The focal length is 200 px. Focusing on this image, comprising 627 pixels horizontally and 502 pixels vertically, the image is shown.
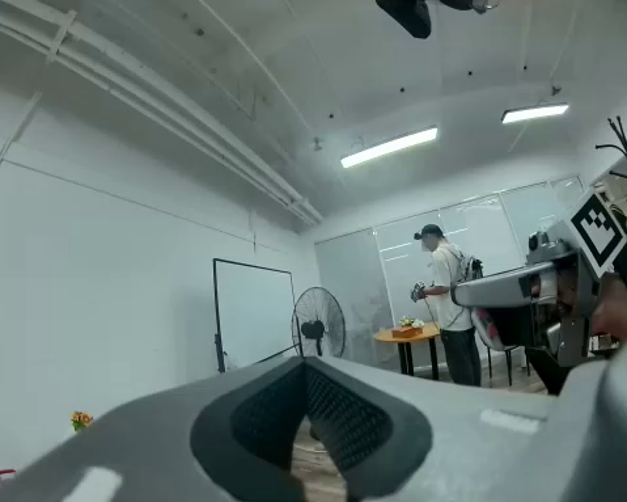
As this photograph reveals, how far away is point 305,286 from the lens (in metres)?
3.309

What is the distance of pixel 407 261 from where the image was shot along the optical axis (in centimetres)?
277.3

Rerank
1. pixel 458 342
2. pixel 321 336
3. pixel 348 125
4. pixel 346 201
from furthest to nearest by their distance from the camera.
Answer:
pixel 346 201, pixel 348 125, pixel 321 336, pixel 458 342

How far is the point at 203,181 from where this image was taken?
185.9cm

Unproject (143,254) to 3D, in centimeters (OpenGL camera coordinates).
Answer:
(-121.1, -1.9, -113.0)

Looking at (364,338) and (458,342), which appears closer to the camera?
(458,342)

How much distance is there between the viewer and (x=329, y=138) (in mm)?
2686

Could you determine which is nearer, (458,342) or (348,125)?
(458,342)

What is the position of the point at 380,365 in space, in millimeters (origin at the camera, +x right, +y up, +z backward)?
(1003, -1667, -2604)

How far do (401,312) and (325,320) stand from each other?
1.518 meters

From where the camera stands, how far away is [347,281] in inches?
120.95

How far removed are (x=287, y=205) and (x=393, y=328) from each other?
226.8 centimetres

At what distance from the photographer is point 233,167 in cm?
181.1

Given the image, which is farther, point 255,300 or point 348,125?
point 348,125

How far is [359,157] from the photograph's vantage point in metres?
2.144

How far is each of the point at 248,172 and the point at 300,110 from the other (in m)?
1.216

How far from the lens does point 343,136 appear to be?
2.683 metres

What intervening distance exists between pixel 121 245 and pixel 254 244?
1499 millimetres

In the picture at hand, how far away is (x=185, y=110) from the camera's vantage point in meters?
1.157

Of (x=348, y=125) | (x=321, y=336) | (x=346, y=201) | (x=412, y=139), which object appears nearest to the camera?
(x=321, y=336)

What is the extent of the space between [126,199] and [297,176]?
8.525 feet

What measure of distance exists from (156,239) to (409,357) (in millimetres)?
2937

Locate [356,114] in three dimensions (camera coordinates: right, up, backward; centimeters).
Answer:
(61.3, 187.4, -241.7)
